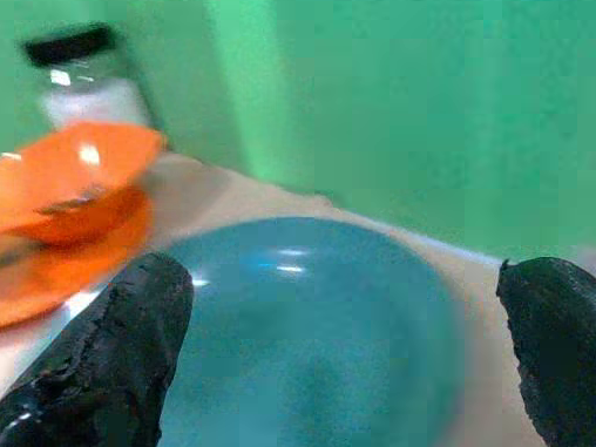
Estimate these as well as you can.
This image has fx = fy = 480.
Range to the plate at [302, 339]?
10.3 in
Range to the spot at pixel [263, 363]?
10.0 in
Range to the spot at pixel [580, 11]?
8.1 in
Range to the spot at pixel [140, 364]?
2.9 in
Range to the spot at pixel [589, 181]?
9.2 in
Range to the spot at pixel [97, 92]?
20.8 in
